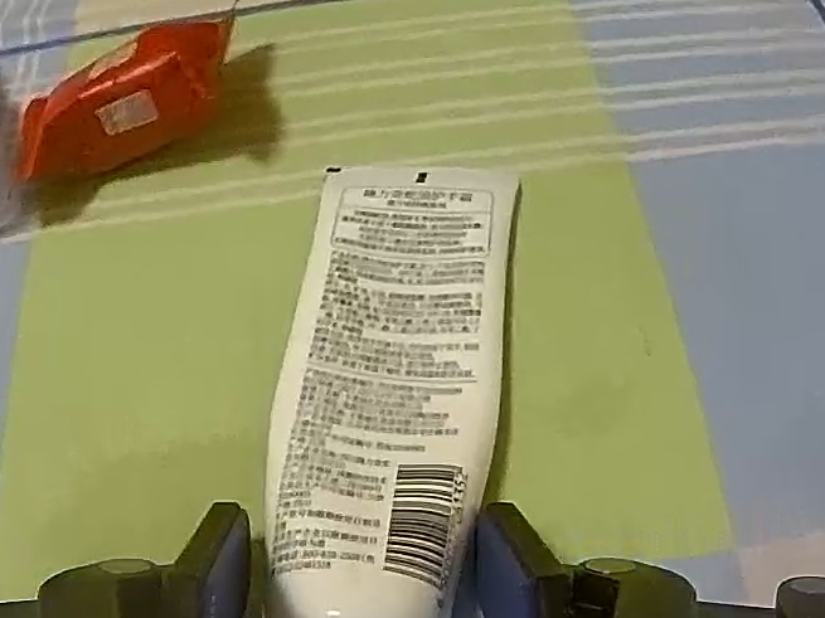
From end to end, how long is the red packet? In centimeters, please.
5.7 cm
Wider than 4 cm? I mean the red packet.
no
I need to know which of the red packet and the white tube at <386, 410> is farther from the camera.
the red packet
